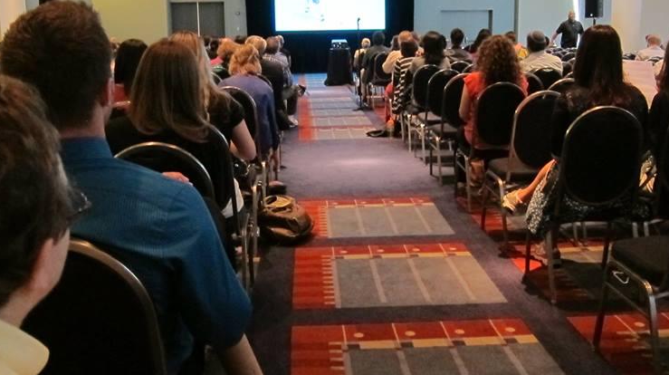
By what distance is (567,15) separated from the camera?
60.2ft

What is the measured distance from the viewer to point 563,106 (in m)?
3.76

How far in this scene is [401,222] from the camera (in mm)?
5300

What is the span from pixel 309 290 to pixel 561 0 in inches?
636

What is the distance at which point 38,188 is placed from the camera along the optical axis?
790mm

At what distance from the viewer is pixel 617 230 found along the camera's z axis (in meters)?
4.67

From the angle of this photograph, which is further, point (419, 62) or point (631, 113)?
point (419, 62)

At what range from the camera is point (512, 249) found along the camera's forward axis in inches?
182

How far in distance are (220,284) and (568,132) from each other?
7.38 feet

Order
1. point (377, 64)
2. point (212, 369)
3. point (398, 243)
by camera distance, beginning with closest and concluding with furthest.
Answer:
point (212, 369) < point (398, 243) < point (377, 64)

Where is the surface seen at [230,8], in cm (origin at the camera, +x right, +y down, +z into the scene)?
(-250, -429, 1854)

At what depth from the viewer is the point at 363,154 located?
805 cm

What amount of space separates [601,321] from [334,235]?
7.01 ft

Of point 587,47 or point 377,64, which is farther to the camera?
point 377,64

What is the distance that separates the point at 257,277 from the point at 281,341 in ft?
2.80

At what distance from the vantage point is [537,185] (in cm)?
403

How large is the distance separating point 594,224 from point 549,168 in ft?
3.95

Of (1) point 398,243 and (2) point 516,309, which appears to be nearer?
(2) point 516,309

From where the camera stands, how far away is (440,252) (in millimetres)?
4599

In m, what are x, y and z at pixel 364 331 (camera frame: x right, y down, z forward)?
(0.13, 0.64, 3.47)

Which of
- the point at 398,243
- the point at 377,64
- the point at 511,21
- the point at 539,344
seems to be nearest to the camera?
the point at 539,344

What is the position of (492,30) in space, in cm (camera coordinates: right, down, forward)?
(388, -387, 1896)

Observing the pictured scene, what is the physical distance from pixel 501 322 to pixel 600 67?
1313mm
